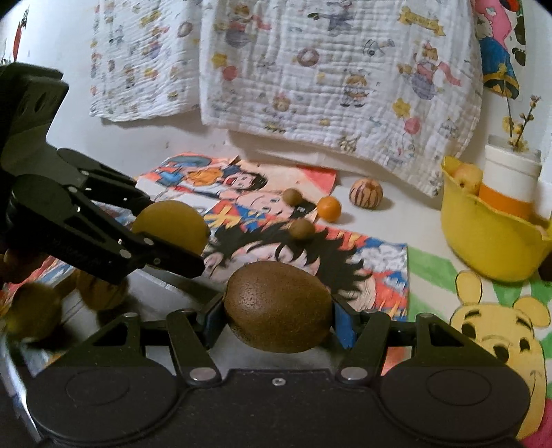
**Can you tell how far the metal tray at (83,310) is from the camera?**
19.1 cm.

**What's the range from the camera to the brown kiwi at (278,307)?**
11.4 cm.

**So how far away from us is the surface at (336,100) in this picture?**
35.3 cm.

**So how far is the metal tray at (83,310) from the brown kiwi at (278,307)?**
21.0 cm.

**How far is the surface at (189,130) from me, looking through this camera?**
51.9 cm.

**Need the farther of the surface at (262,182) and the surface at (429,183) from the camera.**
The surface at (262,182).

